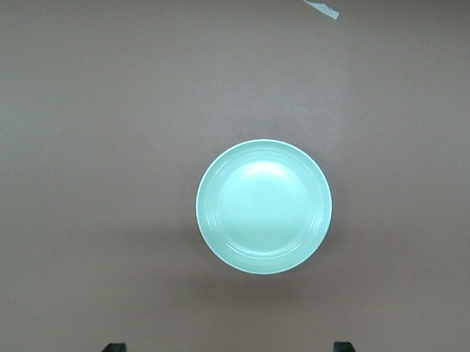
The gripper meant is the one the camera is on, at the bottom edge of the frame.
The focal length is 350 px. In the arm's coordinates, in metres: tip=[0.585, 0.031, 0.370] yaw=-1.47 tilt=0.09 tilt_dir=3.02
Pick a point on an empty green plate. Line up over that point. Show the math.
Empty green plate: at (263, 205)
Spot straight below the gripper: (250, 216)
Error right in the picture ≈ 0.020 m
Error up in the picture ≈ 0.016 m
Picture right, in the arm's axes = (cos(yaw), sin(yaw)) = (cos(-1.47), sin(-1.47)) = (0.101, -0.995)
Picture up, in the arm's axes = (-sin(yaw), cos(yaw)) = (0.995, 0.101)
Move = error right × picture right + error up × picture up = 0.020 × (0.101, -0.995) + 0.016 × (0.995, 0.101) = (0.018, -0.018) m
New position = tip + move = (0.585, 0.031) + (0.018, -0.018) = (0.603, 0.013) m
Length of the move = √(0.018² + (-0.018)²) = 0.025 m
Lined up already (within 0.02 m)? 0.025 ≥ 0.02, so no
